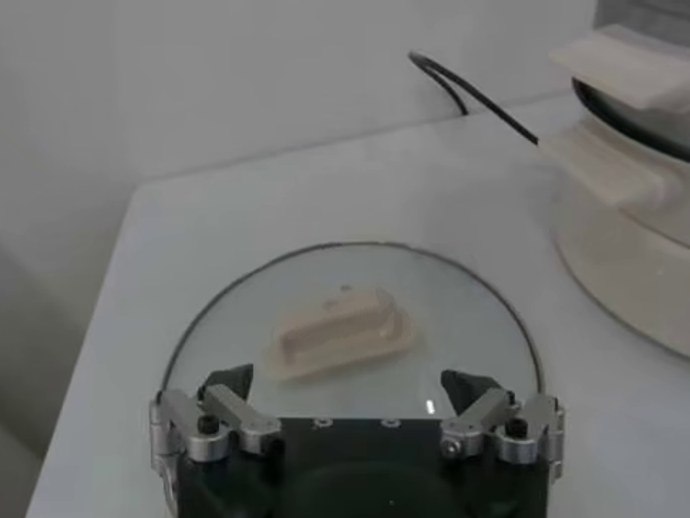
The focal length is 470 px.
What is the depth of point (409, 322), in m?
0.336
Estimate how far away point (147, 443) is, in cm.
33.2
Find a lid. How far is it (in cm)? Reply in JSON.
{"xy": [352, 319], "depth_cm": 31.3}
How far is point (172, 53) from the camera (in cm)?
52.2
